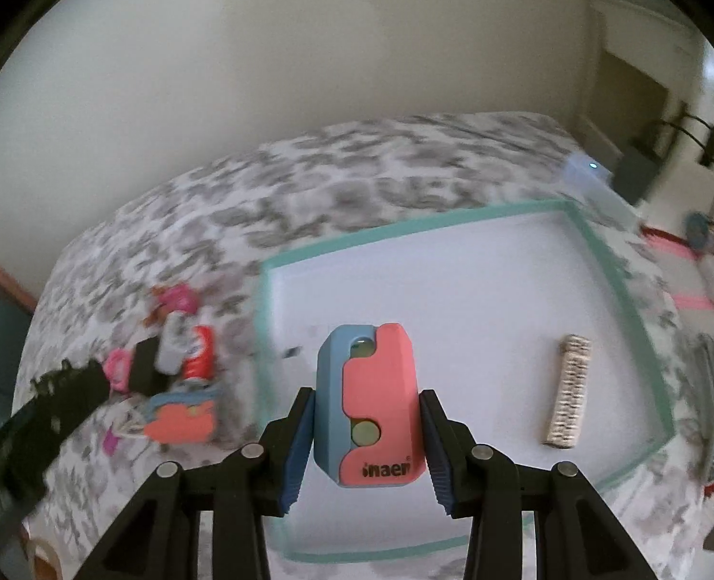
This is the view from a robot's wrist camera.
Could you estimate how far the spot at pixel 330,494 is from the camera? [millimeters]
160 mm.
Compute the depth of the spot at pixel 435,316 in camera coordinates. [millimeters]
213 mm.
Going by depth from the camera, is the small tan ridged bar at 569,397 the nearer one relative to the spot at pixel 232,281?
Yes.
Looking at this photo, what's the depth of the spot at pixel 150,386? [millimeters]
210 mm.
